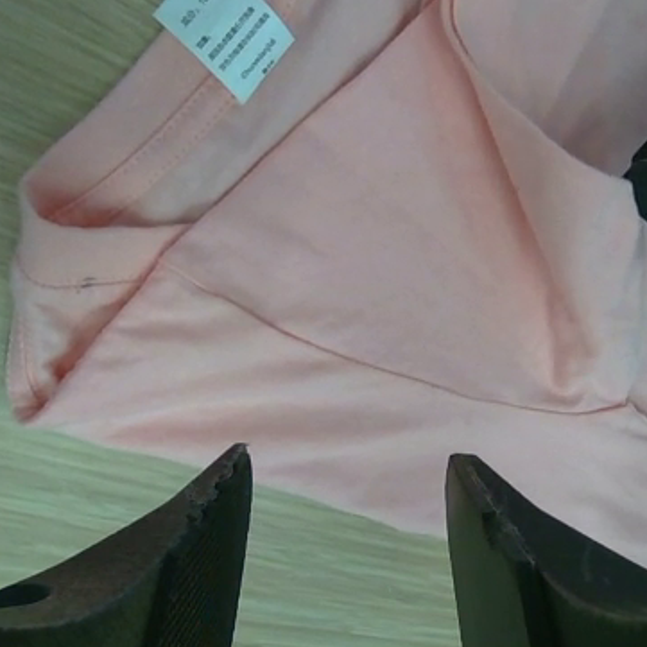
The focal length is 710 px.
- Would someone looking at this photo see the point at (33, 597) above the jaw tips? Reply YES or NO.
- NO
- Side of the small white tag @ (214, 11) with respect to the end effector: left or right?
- left
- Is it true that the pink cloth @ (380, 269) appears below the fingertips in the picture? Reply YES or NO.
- NO
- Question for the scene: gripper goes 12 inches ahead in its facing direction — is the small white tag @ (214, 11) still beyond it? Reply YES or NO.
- NO
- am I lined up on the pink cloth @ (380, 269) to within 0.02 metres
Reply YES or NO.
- NO
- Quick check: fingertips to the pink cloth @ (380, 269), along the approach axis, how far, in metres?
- 0.115 metres
